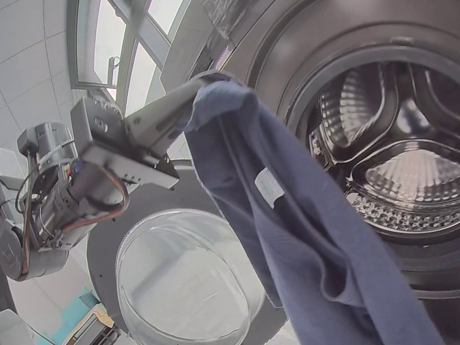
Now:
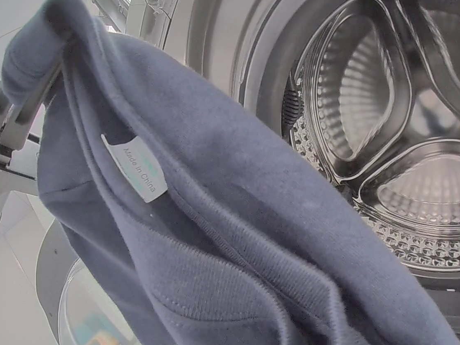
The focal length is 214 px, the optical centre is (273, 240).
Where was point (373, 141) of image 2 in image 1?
[365, 134]
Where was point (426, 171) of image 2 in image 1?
[405, 161]
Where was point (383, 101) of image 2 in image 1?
[374, 105]
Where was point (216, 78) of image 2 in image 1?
[268, 97]
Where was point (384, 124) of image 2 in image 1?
[375, 122]
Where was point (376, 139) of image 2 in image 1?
[367, 133]
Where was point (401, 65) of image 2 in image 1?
[392, 79]
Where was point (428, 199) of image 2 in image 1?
[406, 181]
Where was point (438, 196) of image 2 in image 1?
[414, 180]
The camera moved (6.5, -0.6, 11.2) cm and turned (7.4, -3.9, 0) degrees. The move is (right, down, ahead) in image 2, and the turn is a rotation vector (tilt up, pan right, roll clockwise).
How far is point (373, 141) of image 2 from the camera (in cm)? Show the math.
Match in image 1: (365, 134)
Lens distortion: too large to triangulate
Estimated depth ≈ 38.1 cm
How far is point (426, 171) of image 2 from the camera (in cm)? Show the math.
Match in image 1: (405, 161)
Lens distortion: too large to triangulate
Estimated depth ≈ 35.1 cm
